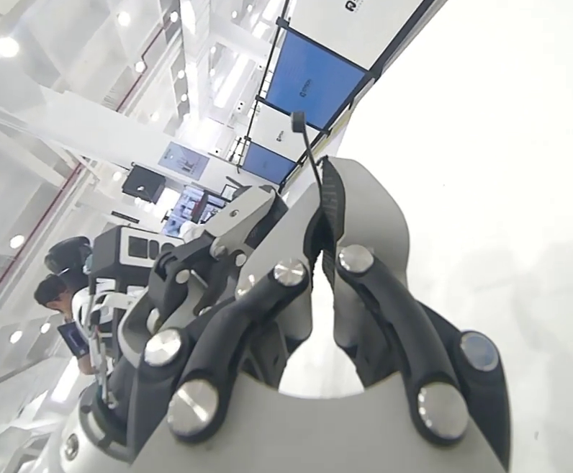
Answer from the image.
What's the distance to pixel (17, 451) from the camera position? No need to be exact.
Answer: It's roughly 702 centimeters from the lens.
Please determine whether pixel (281, 69) is closer to the camera than pixel (330, 389). Reply YES or NO.
Answer: NO
From this vantage point, how far off is pixel (91, 127)? No need to be exact.
Answer: Approximately 552 centimeters.
Which object, pixel (526, 411) or pixel (168, 286), has more distance to the camera?
Answer: That's pixel (168, 286).
Pixel (281, 69) from pixel (499, 104), distance? No need to be exact.
Answer: About 359 centimeters, straight-line.
Please give distance of pixel (168, 286) from pixel (91, 127). No need to be exact.
Answer: ~642 centimeters
Compute the depth of pixel (499, 104) in camera coordinates. No need to be exact.
Answer: Around 20 centimeters.
